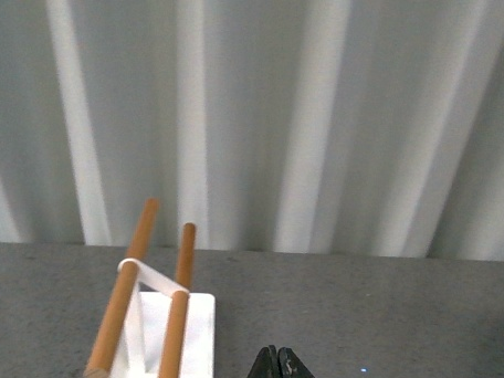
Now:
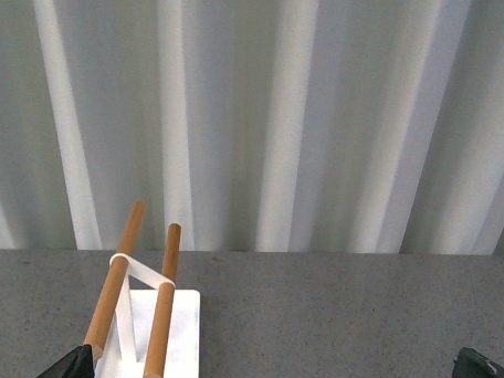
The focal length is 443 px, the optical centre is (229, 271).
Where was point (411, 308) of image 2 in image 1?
[441, 320]
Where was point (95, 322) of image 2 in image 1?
[102, 338]
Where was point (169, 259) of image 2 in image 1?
[183, 264]
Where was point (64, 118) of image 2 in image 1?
[74, 106]
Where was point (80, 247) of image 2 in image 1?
[88, 242]
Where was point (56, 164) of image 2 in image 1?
[65, 154]
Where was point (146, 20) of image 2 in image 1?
[164, 0]
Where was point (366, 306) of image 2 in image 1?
[392, 316]
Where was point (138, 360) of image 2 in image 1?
[148, 371]
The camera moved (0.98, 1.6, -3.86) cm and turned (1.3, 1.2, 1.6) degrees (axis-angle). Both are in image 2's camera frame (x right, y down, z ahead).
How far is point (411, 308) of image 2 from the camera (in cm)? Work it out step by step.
Same point in image 1: (441, 320)
Lens distortion: small
Corrected for the turn = (441, 320) rotated by (-1.3, -1.2, -1.6) degrees = (432, 324)
Parallax in x = 432 - 411 = 21 px
Pixels from centre = 432 - 229 = 203 px
Depth = (focal length * move right - pixels from centre * move ahead) / parallax = (443 * 0.98 - 203 * (-3.86)) / 21 = (434.14 - (-783.58)) / 21 = 1217.72 / 21 = 58.0 cm
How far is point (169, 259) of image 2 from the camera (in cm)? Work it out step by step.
Same point in image 1: (183, 264)
Lens distortion: small
Corrected for the turn = (183, 264) rotated by (-1.3, -1.2, -1.6) degrees = (174, 275)
Parallax in y = 275 - 259 = 16 px
Pixels from centre = 275 - 271 = 4 px
Depth = (focal length * move down - pixels from centre * move ahead) / parallax = (443 * 1.6 - 4 * (-3.86)) / 16 = (708.8 - (-15.44)) / 16 = 724.24 / 16 = 45.3 cm
